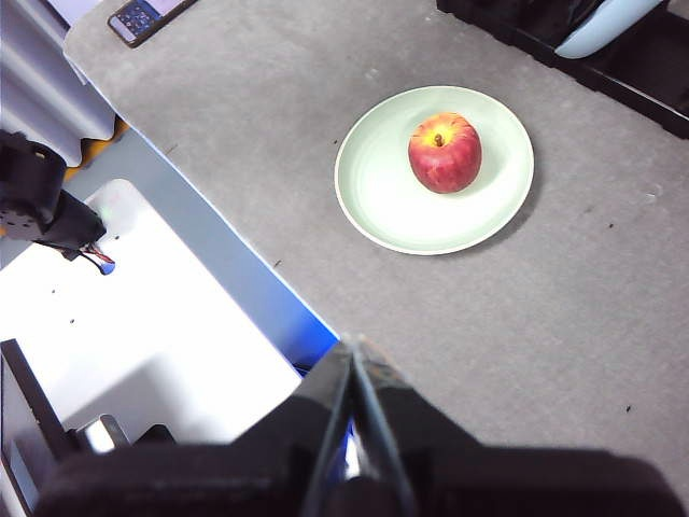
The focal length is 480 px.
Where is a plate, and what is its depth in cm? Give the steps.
Position in the image: (377, 183)
Edge pixels: (335, 171), (533, 171)
Size in pixels = 533 - 335 = 198 px
Real size ≈ 20.3 cm
Distance = focal length · real size / size in pixels = 480 · 20.3 / 198 = 49.2 cm
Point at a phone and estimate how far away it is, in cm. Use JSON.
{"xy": [143, 16], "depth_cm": 69.6}
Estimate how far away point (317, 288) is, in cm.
49.5
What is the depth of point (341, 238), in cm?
51.1
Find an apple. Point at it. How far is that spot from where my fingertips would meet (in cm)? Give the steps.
Where the fingertips would meet: pixel (352, 350), depth ≈ 13.4 cm
Apple: pixel (444, 151), depth ≈ 44.7 cm
Forward = object depth - fingertip depth = 44.7 - 13.4 = 31.3 cm
Right of the fingertips ≈ 8.4 cm
Down from the fingertips ≈ -12.3 cm
Straight-line distance = √(forward² + right² + down²) = √(31.3² + 8.4² + (-12.3)²) = 34.7 cm
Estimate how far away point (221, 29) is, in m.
0.670
